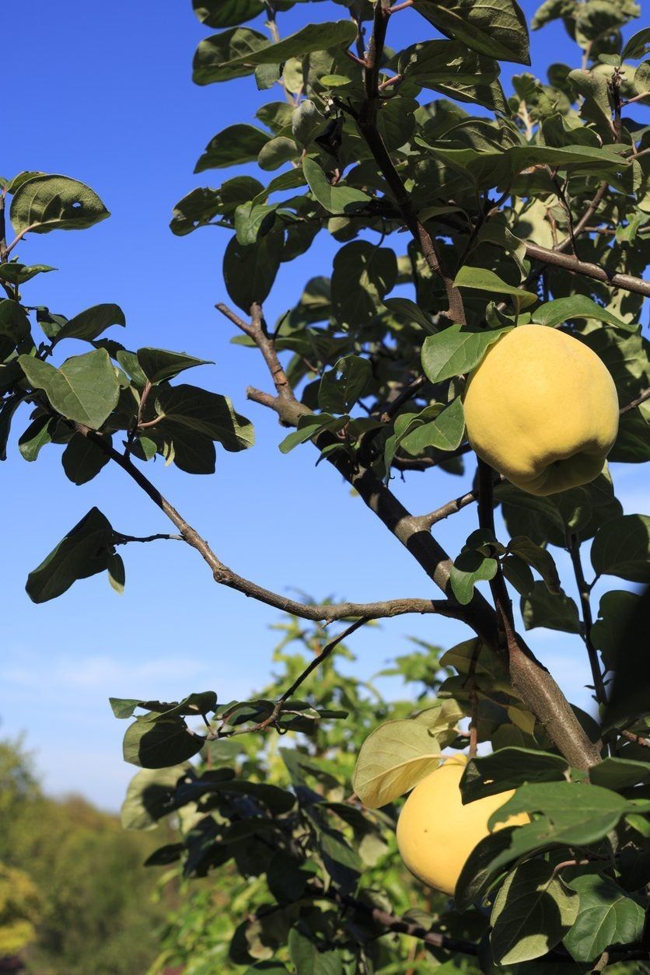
Would you say the tree branch at x=439, y=572 or the dark green leaf at x=511, y=771 is farther from the camera?
A. the dark green leaf
B. the tree branch
Answer: B. the tree branch
What's the 3D distance the dark green leaf at x=511, y=771 to the point at x=463, y=693?
A. 20.0 cm
B. 12.4 cm
Answer: A. 20.0 cm
how far away is the green leaf at x=298, y=44 from the camera in this shot
A. 72.2 cm
B. 41.6 cm
Answer: A. 72.2 cm
In this picture, how far from the camera is the point at x=445, y=728?
A. 367.8 cm
B. 44.4 cm
C. 89.8 cm
D. 181.7 cm
Answer: C. 89.8 cm
What distance separates the partially hidden quince fruit at x=542, y=410 from the camera?
A. 244.8 cm
B. 70.8 cm
C. 131.6 cm
D. 455.2 cm
Answer: B. 70.8 cm
In terms of distance to the camera, which is greater: the thick brown branch at x=254, y=588 or the thin twig at x=587, y=616?
A. the thin twig
B. the thick brown branch
Answer: A. the thin twig
I need to know which is nearer the camera, the point at x=463, y=693 or the point at x=552, y=368.
A. the point at x=463, y=693
B. the point at x=552, y=368
Answer: B. the point at x=552, y=368
the depth at the point at x=151, y=717?
A. 124.3 cm
B. 88.8 cm
Answer: B. 88.8 cm
